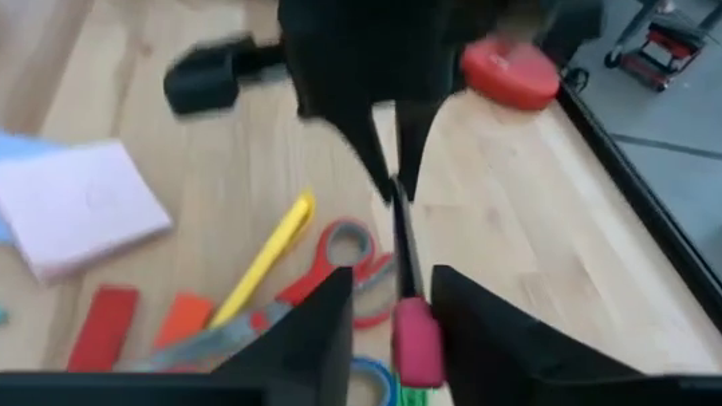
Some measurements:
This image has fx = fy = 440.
- Give me the depth of the surface at <594, 34>. No need to be exact.
- 7 inches
- Along the optical axis, what's the offset from the surface at <227, 220> to the surface at <127, 62>? No need to be exact.
- 3 inches
- how far the surface at <20, 126> from the surface at <83, 211>
No need to be exact.
- 4 inches
- I'd like the distance from the camera to the surface at <252, 99>. No need to be exact.
- 15 inches
- From where this photo was taken, how far away is the surface at <20, 126>? No need to be exact.
- 11 inches
- Guess how far the surface at <83, 211> is from the lens. No need to be exact.
- 10 inches
- Tell me the distance from the viewpoint to the surface at <249, 265>. No need to be exact.
- 11 inches
